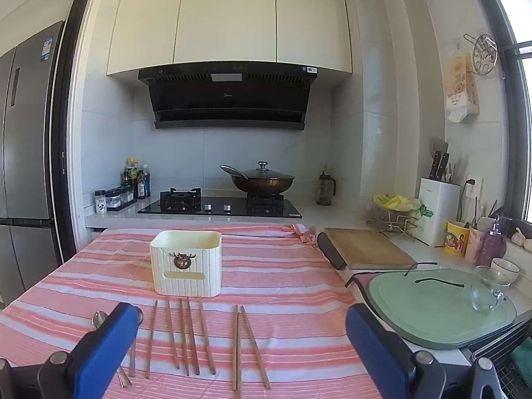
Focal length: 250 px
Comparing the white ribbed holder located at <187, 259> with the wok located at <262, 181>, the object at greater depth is the wok.
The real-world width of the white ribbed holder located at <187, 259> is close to 16.1cm.
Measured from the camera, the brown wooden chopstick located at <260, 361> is 38.4cm away.
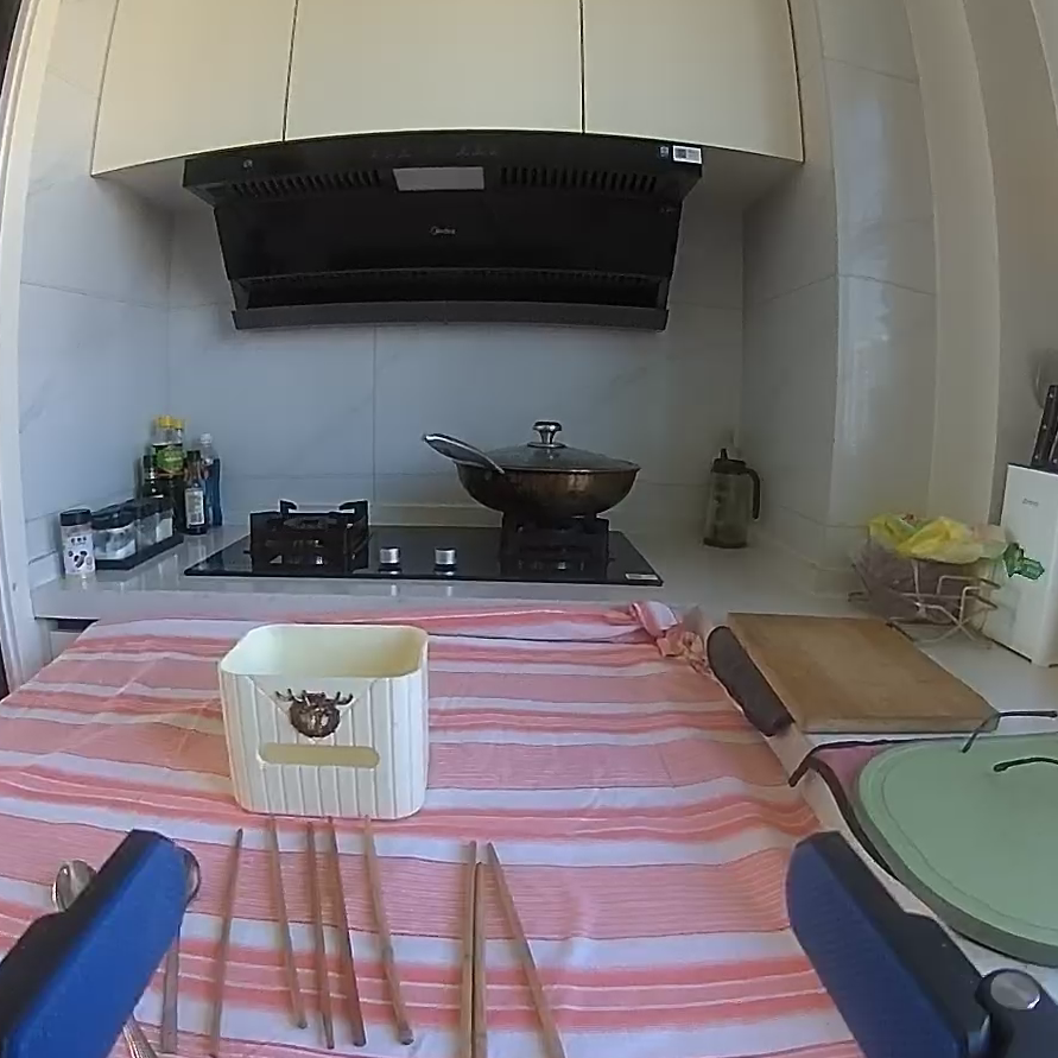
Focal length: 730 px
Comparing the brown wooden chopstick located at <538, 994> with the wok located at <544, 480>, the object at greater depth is the wok.
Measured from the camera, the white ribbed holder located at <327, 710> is 54.2cm away.
